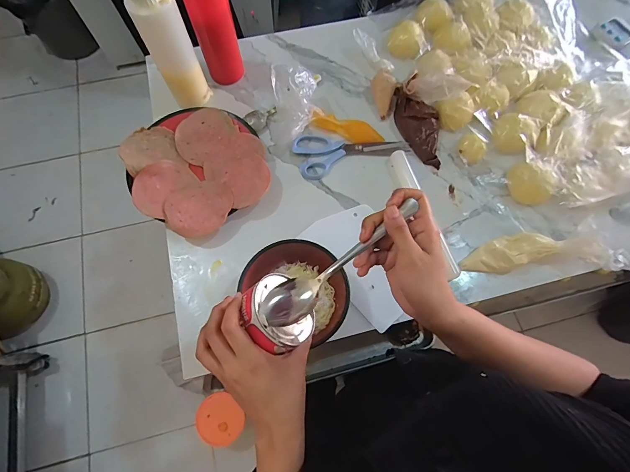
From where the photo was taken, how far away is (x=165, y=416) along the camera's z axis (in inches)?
48.93

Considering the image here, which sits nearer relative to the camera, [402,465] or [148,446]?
[402,465]

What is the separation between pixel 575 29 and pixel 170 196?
33.39 inches

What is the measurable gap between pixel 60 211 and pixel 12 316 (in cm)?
50.3

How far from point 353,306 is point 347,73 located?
440 millimetres

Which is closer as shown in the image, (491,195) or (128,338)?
(491,195)

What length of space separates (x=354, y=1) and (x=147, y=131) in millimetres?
1553

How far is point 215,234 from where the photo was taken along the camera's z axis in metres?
0.523

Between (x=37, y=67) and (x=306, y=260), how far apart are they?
199.1cm

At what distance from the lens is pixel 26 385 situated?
1151 millimetres

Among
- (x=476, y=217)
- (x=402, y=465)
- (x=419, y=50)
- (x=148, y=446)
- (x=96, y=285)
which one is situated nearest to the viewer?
(x=402, y=465)

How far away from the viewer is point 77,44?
155.5 centimetres

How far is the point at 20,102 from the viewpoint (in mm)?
1619

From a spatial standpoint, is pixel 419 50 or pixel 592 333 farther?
pixel 592 333

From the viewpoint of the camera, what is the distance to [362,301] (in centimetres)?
50.5

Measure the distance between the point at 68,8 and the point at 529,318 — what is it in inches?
88.78

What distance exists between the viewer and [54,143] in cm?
156.9

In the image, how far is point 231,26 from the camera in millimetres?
556

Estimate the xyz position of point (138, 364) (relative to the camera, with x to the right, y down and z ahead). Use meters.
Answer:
(-0.670, 0.488, 1.277)

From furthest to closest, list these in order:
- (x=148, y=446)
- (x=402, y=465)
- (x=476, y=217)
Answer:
(x=148, y=446), (x=476, y=217), (x=402, y=465)

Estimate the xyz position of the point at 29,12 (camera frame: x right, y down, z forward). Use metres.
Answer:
(-1.219, -0.956, 1.440)

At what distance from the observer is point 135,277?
1.345 m

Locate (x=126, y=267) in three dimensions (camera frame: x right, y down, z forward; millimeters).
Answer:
(-754, 128, 1347)
